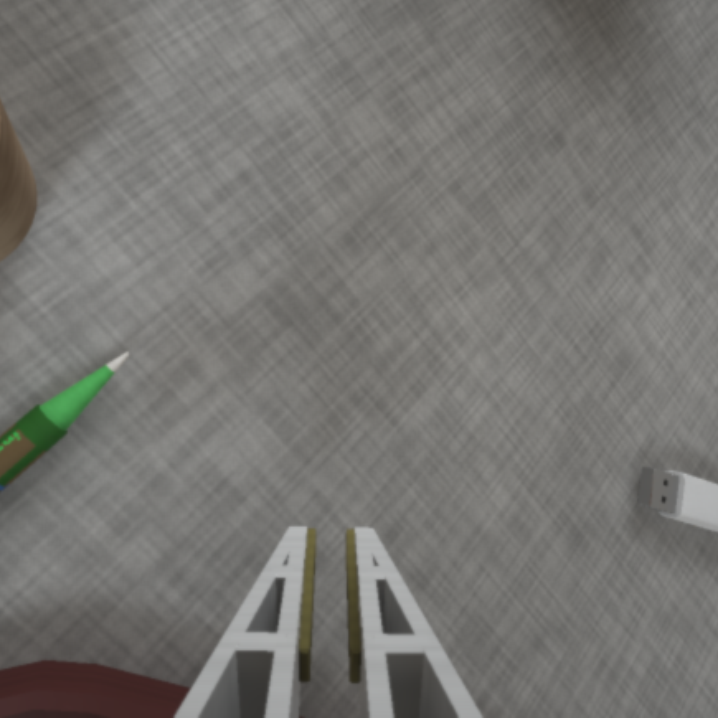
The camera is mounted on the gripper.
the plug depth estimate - 6 inches
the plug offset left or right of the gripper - 5 inches to the right
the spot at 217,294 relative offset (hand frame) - 1 inch to the left, 2 inches up, 1 inch forward
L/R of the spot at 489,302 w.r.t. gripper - right
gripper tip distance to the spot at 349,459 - 1 inch
